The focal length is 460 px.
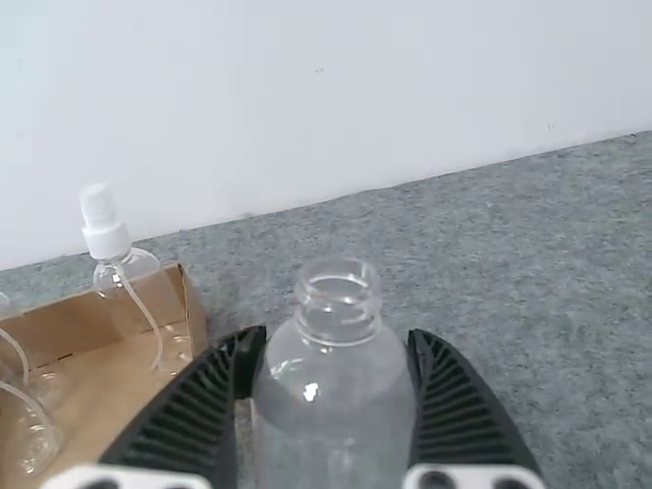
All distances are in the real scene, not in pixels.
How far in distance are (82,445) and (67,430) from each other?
19mm

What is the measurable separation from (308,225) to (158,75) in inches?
7.25

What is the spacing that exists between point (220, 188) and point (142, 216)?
0.086 meters

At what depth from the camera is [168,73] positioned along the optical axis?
392 mm

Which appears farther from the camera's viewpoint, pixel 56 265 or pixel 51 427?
pixel 56 265

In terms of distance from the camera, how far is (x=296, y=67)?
0.412 meters

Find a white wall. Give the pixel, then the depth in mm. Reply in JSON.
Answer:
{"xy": [305, 103], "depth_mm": 432}

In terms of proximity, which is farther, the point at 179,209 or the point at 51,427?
the point at 179,209

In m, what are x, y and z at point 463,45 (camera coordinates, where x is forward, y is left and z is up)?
(0.434, -0.120, 0.189)

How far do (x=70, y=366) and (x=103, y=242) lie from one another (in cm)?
15.0

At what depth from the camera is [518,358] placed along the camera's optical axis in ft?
0.998

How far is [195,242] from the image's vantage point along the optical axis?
46.2cm

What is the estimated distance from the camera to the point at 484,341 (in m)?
0.315

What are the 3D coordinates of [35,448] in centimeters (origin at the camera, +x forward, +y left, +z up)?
(30.3, 19.9, -13.4)

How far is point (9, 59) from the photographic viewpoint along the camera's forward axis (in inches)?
14.26

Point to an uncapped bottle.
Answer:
(336, 295)

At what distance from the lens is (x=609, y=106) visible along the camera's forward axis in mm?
510

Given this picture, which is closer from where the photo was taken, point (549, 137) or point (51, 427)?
point (51, 427)

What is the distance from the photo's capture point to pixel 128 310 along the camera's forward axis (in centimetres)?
35.9
